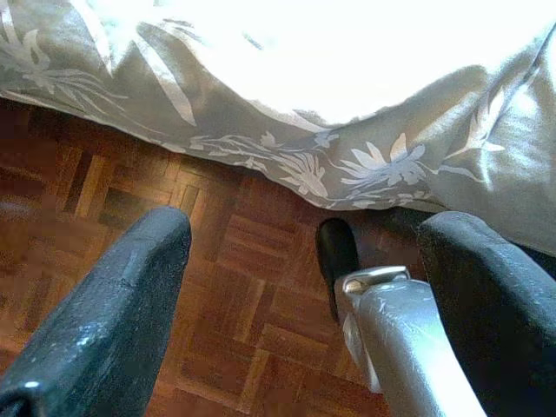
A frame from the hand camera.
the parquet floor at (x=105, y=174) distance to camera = 28.1 inches
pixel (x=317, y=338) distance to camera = 27.3 inches
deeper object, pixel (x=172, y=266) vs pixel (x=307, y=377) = pixel (x=307, y=377)
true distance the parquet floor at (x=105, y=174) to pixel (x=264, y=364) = 19.9 inches
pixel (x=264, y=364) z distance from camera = 27.4 inches
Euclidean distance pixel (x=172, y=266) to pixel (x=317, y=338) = 26.0 inches
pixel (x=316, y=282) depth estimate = 27.3 inches
